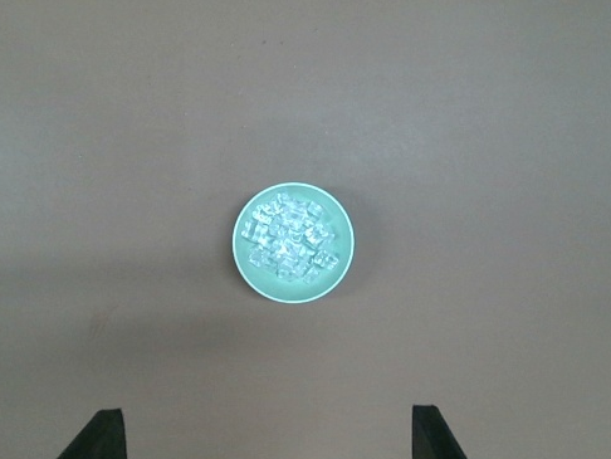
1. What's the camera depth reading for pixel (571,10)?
Seen from the camera, pixel (571,10) lies at a depth of 581mm.
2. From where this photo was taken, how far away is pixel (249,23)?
The distance from the camera to pixel (249,23) comes out to 568mm.
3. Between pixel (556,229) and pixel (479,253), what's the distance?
The distance from pixel (556,229) to pixel (479,253) is 100mm.
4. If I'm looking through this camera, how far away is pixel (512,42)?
Looking through the camera, pixel (512,42) is about 581mm away.
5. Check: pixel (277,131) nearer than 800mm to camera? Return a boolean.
True
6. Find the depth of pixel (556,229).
From the lens, pixel (556,229) is about 603mm away.
